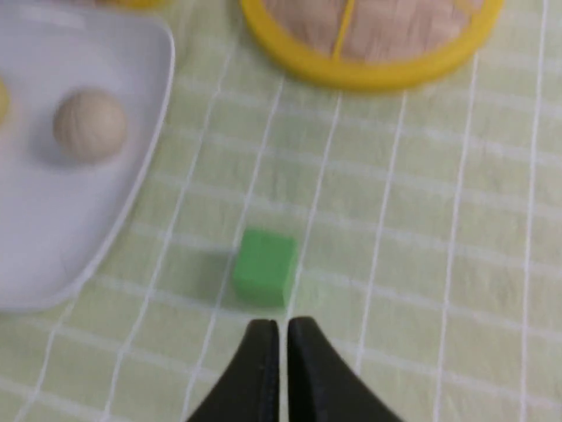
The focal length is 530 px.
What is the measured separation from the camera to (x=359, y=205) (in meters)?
0.381

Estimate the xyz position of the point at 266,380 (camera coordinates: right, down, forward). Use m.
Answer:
(-0.002, 0.028, 0.087)

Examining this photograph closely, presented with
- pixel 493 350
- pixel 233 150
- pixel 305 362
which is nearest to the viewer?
pixel 305 362

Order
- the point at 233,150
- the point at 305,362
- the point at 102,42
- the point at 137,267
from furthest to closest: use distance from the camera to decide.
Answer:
the point at 102,42, the point at 233,150, the point at 137,267, the point at 305,362

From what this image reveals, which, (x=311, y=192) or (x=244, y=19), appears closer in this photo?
(x=311, y=192)

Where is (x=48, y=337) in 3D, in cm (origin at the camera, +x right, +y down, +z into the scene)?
(-15.2, 8.3, 34.3)

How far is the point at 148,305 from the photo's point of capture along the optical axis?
35.2cm

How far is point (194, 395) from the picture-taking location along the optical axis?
0.323 meters

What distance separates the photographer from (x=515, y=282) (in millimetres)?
353

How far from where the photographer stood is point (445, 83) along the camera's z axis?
1.388 ft

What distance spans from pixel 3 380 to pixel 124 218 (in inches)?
5.15

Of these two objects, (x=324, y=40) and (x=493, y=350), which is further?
(x=324, y=40)

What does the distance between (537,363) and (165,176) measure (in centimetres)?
27.7

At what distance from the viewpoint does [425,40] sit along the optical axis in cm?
41.5

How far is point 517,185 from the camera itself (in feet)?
1.260

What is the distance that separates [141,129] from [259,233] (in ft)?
0.456

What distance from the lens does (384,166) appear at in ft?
1.292

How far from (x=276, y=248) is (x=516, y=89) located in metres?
0.234

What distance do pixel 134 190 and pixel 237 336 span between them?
0.125 metres

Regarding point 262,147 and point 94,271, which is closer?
point 94,271

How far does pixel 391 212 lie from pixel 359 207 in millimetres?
23

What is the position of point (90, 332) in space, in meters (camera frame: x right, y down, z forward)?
(-0.125, 0.080, 0.344)

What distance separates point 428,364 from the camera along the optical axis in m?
0.330
